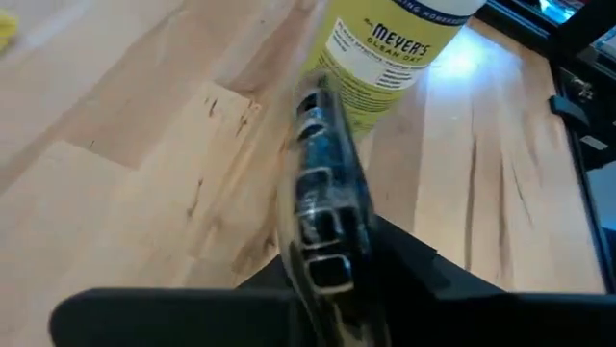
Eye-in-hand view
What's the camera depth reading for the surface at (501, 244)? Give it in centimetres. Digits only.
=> 23.8
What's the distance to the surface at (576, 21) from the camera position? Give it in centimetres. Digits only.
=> 39.8
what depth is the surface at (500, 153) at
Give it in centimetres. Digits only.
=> 28.8
